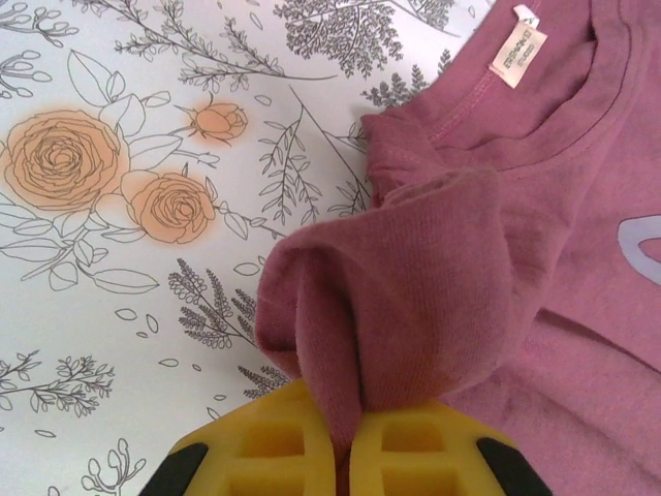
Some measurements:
> how far away is the spot at 244,328 from the camera in this shot
14.1 centimeters
> how far away is the spot at 337,122 from the camera in this shot
17.0 centimeters
> how far away is the spot at 271,396 from the camera in this shot
8.1 centimeters
> how far away is the spot at 633,424 from the camera in this shot
16.3 centimeters
